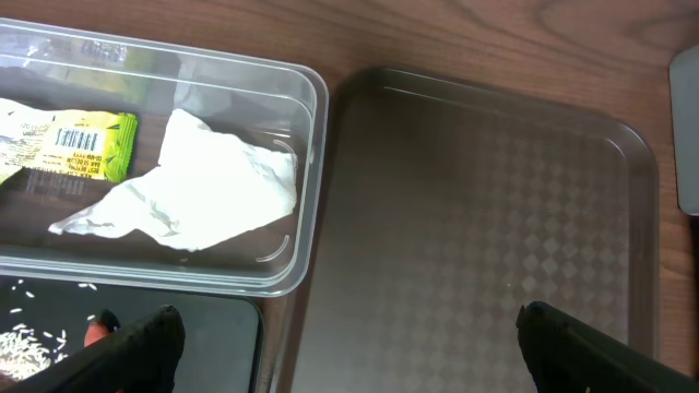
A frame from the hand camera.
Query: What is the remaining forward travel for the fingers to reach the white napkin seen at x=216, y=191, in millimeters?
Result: 170mm
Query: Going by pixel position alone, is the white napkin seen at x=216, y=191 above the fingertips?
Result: yes
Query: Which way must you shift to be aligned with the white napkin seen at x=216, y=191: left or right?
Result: left
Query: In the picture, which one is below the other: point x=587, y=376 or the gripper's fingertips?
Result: point x=587, y=376
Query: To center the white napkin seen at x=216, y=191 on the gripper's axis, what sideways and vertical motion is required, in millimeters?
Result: left 102mm / down 41mm
